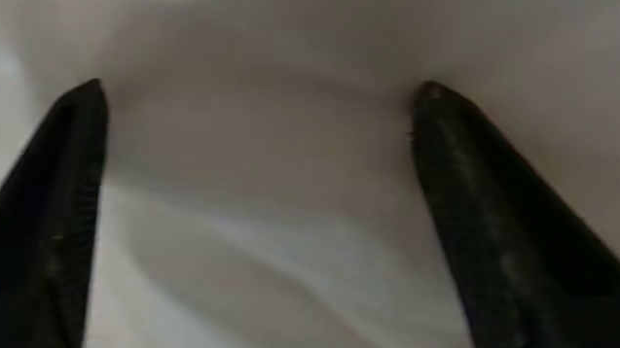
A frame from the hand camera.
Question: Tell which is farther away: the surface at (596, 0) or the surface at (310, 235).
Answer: The surface at (310, 235)

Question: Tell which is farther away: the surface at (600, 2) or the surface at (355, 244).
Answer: The surface at (355, 244)

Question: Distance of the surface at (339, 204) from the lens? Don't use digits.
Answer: One hundred forty-three millimetres

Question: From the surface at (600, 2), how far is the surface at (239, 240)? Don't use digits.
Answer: Eighty-nine millimetres

